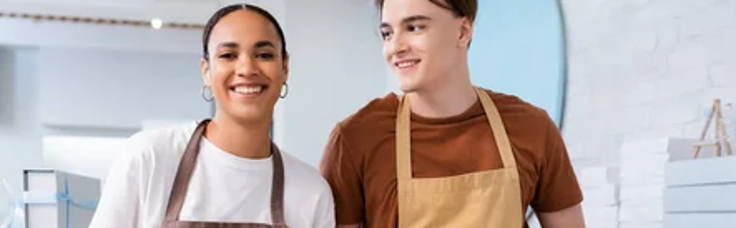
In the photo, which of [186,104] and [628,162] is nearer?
[628,162]

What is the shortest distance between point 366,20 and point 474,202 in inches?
168

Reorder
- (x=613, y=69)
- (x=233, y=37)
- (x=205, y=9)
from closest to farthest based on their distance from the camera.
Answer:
1. (x=233, y=37)
2. (x=613, y=69)
3. (x=205, y=9)

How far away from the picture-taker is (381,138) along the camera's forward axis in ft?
4.80

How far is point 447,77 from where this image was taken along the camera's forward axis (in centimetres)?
144

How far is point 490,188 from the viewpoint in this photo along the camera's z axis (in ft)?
4.70

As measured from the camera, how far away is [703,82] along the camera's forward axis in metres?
2.23

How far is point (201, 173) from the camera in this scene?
1.36m

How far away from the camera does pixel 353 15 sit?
222 inches

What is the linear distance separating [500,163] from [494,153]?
0.02 meters

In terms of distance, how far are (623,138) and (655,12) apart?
0.39 meters

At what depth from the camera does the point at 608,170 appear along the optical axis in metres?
2.54

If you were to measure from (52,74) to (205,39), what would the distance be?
5153 mm

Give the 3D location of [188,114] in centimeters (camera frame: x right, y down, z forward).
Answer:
(-134, 0, 654)

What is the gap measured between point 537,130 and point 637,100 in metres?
1.16

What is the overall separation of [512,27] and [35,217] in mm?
1933

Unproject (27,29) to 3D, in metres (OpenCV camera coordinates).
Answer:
(-2.36, -0.59, 6.06)

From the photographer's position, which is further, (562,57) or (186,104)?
(186,104)

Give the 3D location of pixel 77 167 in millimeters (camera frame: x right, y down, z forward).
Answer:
(-2145, 392, 6447)

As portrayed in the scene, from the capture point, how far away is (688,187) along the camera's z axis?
2039 millimetres

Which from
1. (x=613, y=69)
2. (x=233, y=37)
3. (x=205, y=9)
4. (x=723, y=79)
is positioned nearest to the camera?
(x=233, y=37)

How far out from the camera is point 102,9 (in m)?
5.45

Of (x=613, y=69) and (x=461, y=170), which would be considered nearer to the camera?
(x=461, y=170)
